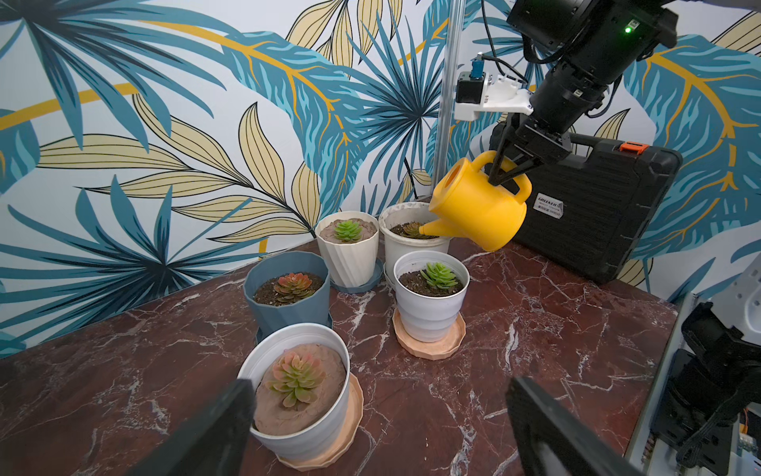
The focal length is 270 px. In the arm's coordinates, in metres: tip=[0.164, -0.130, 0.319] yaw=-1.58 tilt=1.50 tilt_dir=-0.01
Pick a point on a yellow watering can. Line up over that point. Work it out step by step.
Yellow watering can: at (477, 205)
Spot straight below the gripper: below the picture
Offset right in the picture ≈ 0.146 m
Offset up in the picture ≈ 0.303 m
Picture right, in the arm's axes = (cos(yaw), sin(yaw)) = (cos(-1.58), sin(-1.58)) = (-0.009, -1.000)
Picture up, in the arm's axes = (-sin(yaw), cos(yaw)) = (1.000, -0.009)
Move = offset right × picture right + offset up × picture up = 0.146 × (-0.009, -1.000) + 0.303 × (1.000, -0.009) = (0.302, -0.149) m
Goal = tip + move = (0.164, -0.130) + (0.302, -0.149) = (0.466, -0.279) m
Length of the move = √(0.302² + (-0.149)²) = 0.337 m
Already lined up (within 0.02 m)? 0.337 ≥ 0.02, so no
